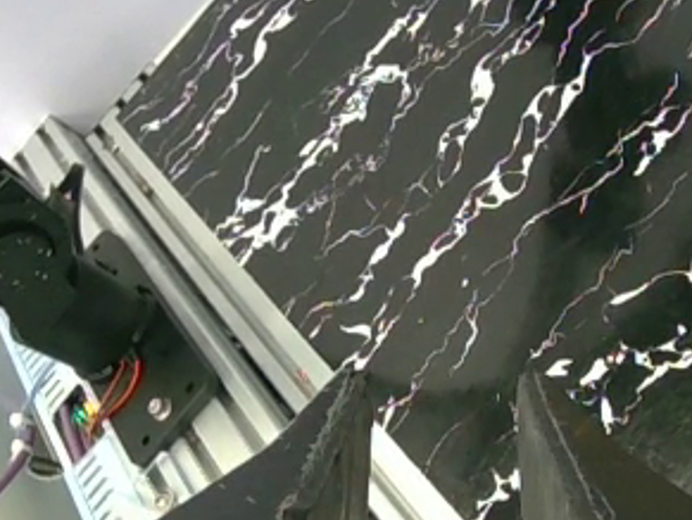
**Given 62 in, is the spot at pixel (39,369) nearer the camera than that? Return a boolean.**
true

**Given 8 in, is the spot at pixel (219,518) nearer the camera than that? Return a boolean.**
true

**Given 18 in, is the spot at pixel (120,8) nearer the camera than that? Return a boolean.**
false

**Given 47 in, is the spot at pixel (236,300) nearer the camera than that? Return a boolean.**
true

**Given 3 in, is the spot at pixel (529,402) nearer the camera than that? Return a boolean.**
false

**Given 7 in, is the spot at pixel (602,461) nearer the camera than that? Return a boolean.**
true

